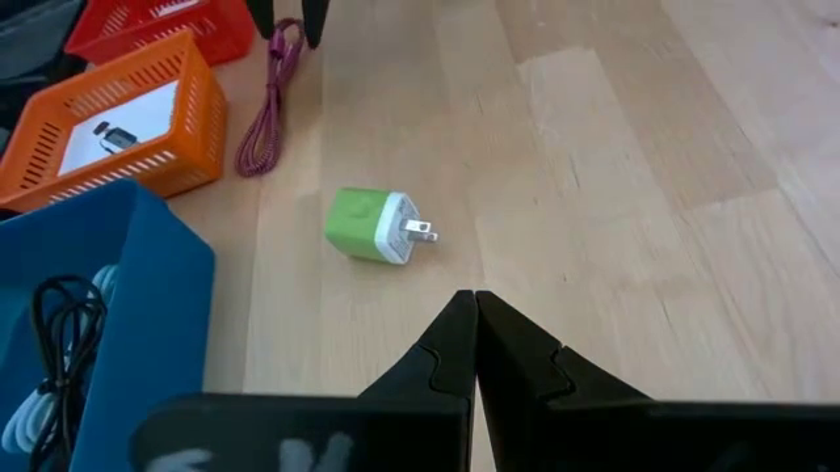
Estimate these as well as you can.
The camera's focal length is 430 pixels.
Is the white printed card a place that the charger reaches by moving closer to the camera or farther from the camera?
farther
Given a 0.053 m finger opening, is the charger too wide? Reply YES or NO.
NO
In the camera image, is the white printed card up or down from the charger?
up
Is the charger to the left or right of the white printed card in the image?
right
